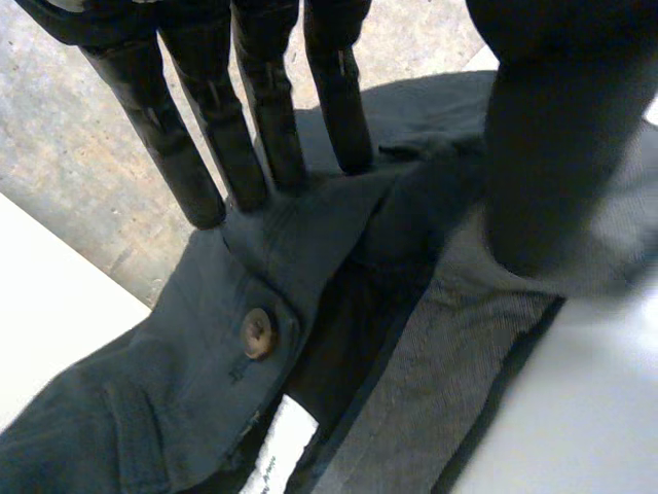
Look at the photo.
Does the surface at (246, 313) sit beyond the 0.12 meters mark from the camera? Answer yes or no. Yes.
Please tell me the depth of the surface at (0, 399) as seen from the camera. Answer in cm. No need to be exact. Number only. 39
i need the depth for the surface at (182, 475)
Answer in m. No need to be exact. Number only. 0.14
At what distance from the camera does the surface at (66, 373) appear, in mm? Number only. 170
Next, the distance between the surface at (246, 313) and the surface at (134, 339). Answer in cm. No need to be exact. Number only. 8
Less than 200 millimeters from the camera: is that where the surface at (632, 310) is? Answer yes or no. Yes.
